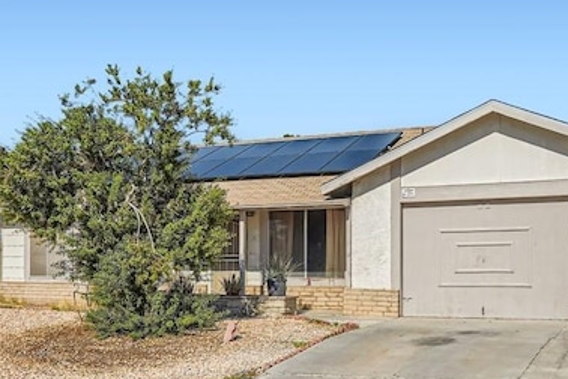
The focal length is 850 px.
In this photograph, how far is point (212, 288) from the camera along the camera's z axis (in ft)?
74.0

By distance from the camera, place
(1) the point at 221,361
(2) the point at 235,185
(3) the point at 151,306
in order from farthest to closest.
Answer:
(2) the point at 235,185
(3) the point at 151,306
(1) the point at 221,361

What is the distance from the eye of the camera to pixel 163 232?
15.5 metres

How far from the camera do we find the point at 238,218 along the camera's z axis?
2296cm

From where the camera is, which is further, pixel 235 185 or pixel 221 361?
pixel 235 185

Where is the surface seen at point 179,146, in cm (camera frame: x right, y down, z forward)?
(-196, -80, 1605)

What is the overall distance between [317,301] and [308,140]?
714 centimetres

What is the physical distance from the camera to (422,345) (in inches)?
535

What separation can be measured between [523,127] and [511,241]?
228 cm

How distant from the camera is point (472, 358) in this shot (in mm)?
12381

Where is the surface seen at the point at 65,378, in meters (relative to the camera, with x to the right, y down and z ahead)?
(-3.22, 2.78, 12.46)

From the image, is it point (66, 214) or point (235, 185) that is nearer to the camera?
point (66, 214)

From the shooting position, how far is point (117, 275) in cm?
1528

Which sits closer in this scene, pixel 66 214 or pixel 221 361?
pixel 221 361

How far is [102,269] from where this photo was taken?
50.6 ft

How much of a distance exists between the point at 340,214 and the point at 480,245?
5706 millimetres

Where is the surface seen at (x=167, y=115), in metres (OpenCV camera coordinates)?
(-2.18, -1.39, 16.10)

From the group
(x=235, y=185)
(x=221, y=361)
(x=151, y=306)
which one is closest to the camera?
(x=221, y=361)

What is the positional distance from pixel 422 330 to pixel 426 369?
3.29m

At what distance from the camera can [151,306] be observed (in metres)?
15.6

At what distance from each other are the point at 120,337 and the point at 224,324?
221cm

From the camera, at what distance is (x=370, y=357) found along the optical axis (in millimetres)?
12829

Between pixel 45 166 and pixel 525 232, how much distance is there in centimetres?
929
